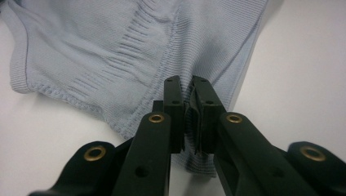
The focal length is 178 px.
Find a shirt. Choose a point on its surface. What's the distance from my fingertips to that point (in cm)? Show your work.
Where the fingertips would meet: pixel (188, 101), depth ≈ 11.2 cm
Shirt: pixel (122, 49), depth ≈ 12.1 cm
Ahead = object depth - fingertip depth = 12.1 - 11.2 = 0.9 cm
Right of the fingertips ≈ -4.4 cm
Down from the fingertips ≈ -3.5 cm
Straight-line distance = √(ahead² + right² + down²) = √(0.9² + (-4.4)² + (-3.5)²) = 5.7 cm
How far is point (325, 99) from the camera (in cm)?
10.7
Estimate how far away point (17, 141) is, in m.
0.116
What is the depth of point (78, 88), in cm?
10.5
